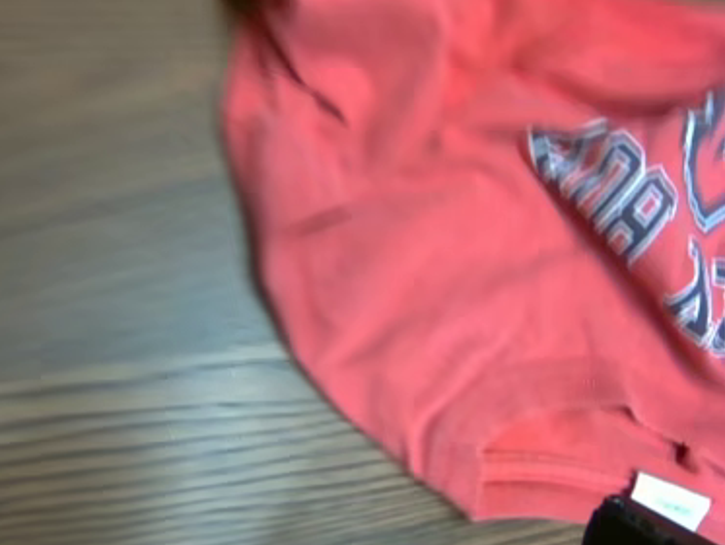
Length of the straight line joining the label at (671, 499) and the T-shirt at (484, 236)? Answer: 13.3 cm
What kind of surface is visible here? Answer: It is a brownish-grey surface with a wood grain pattern.
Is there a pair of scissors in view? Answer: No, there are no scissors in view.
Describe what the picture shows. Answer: A rumpled red garment with dark, white-edged lettering and a white tag at its neck lies on a wood-grain surface, with part of a dark object at the bottom edge.
